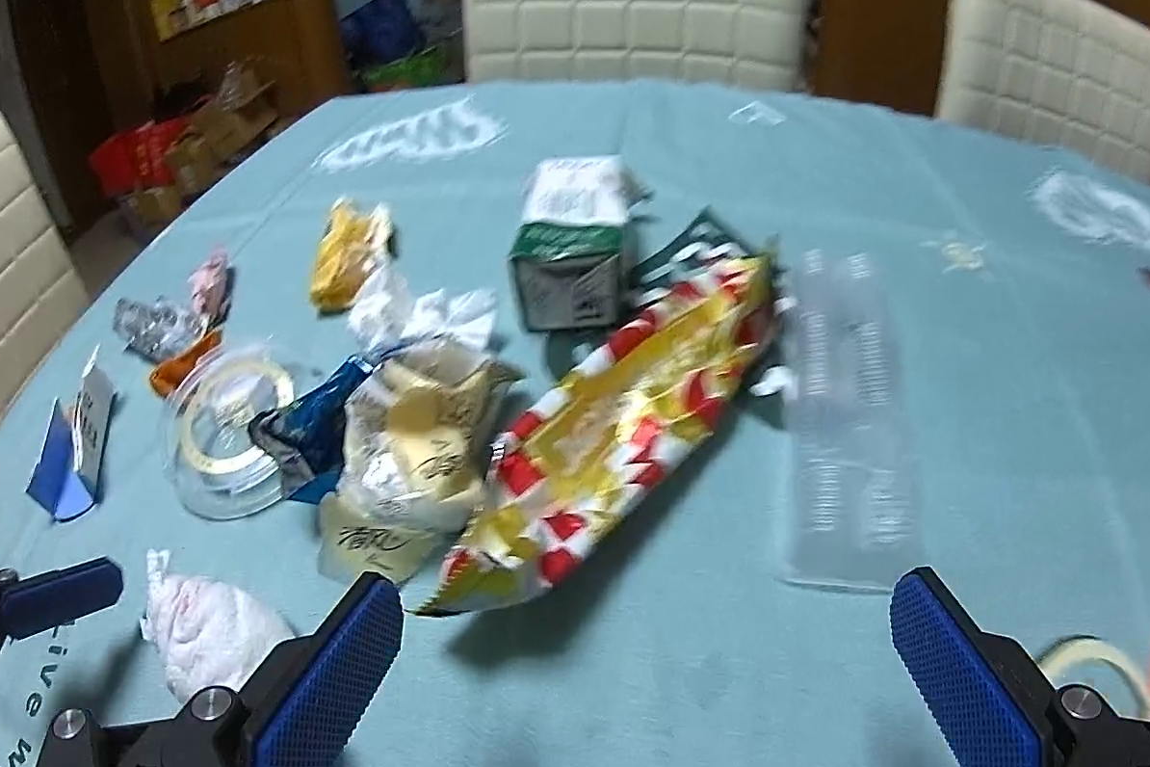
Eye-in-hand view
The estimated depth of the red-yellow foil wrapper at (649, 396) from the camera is 20.5 cm.
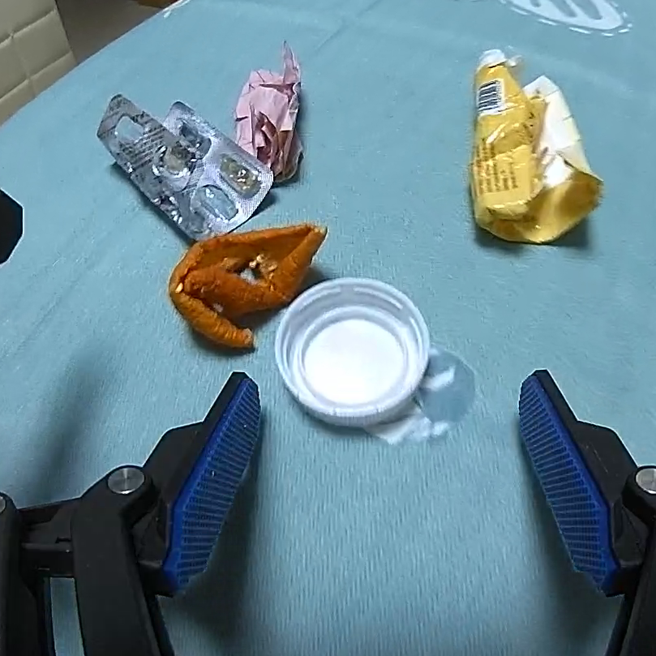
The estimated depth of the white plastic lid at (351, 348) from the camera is 13.4 cm.
